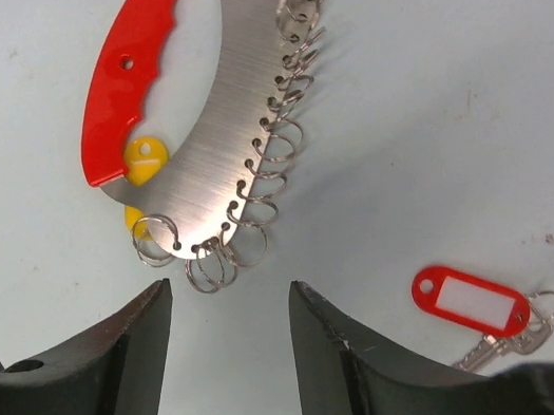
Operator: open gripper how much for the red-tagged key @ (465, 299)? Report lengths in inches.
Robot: Probably around 0.8 in.
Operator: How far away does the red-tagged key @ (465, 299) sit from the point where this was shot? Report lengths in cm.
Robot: It's roughly 17.8 cm from the lens.
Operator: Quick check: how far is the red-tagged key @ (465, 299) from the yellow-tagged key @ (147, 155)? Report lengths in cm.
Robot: 15.7 cm or so.
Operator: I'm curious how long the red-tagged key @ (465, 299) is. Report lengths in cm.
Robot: Approximately 4.9 cm.
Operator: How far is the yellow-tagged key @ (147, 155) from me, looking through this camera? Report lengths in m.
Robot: Estimated at 0.194 m.
